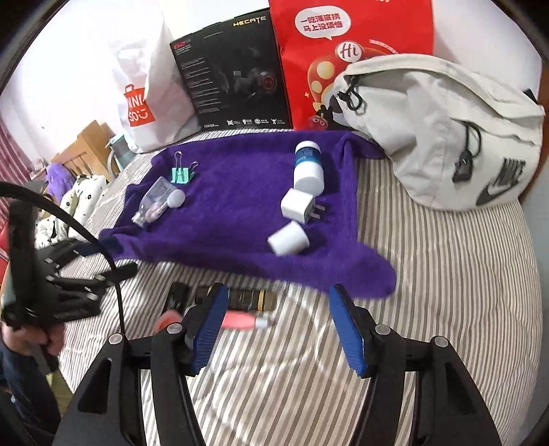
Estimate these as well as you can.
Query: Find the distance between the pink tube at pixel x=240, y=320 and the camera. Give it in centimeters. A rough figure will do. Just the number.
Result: 18
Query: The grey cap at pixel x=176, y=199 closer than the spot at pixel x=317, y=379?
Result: No.
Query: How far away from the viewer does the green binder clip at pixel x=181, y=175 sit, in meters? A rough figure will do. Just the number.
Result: 0.31
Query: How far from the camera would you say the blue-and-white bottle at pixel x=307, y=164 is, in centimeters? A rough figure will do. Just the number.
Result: 23
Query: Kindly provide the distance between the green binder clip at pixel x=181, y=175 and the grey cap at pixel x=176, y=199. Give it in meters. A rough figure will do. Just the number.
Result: 0.06
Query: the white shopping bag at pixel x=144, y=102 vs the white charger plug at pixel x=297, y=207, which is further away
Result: white shopping bag
